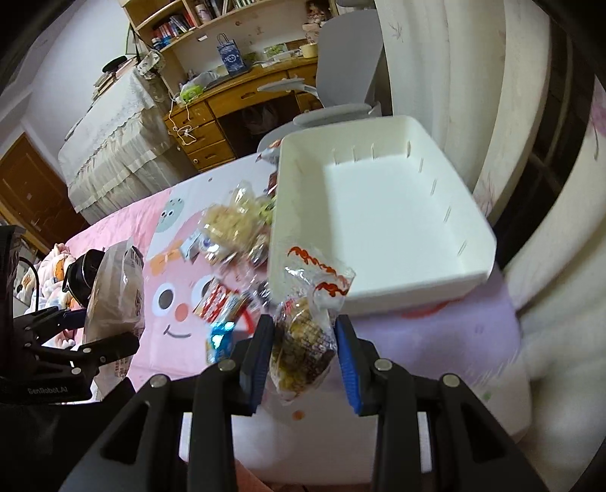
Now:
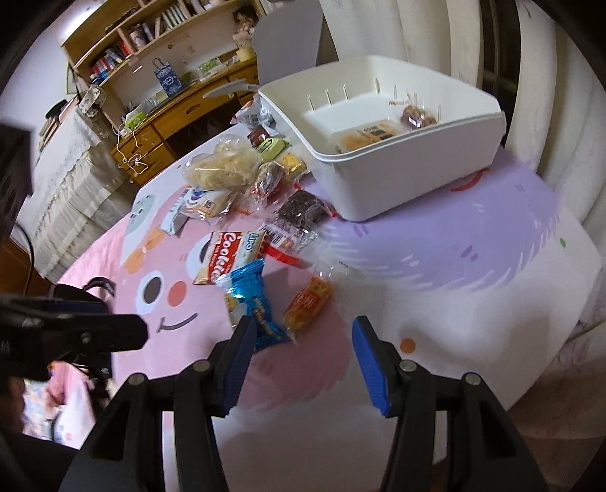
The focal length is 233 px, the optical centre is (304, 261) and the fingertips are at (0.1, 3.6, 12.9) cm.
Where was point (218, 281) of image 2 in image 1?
[206, 323]
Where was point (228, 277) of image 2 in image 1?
[210, 325]
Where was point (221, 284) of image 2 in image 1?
[206, 327]
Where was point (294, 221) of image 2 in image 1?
[264, 302]
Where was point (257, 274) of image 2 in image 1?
[227, 334]
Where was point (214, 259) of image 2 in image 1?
[208, 304]
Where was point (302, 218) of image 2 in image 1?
[267, 302]
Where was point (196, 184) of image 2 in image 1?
[207, 235]
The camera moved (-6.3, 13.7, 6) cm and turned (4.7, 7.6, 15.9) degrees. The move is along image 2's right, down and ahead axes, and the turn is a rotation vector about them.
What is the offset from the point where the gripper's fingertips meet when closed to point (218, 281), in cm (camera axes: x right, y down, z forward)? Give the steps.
Same point in image 1: (206, 323)
Lens distortion: too large to triangulate
Depth ≈ 22.5 cm
Right of the camera ≈ -8.8 cm
Down from the camera ≈ 2.0 cm
Offset = (right, down, depth) - fingertips = (-8.8, 2.0, 22.5) - (0.1, 3.6, 12.9) = (-8.9, -1.6, 9.6) cm
Would the fingertips close on that exact spot? no
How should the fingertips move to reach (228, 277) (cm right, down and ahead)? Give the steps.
Same point in image 1: (210, 325)
Lens distortion: too large to triangulate
Depth ≈ 21.2 cm
Right of the camera ≈ -7.2 cm
Down from the camera ≈ 1.5 cm
Offset = (right, down, depth) - fingertips = (-7.2, 1.5, 21.2) - (0.1, 3.6, 12.9) = (-7.3, -2.1, 8.3) cm
Would the fingertips close on that exact spot? no
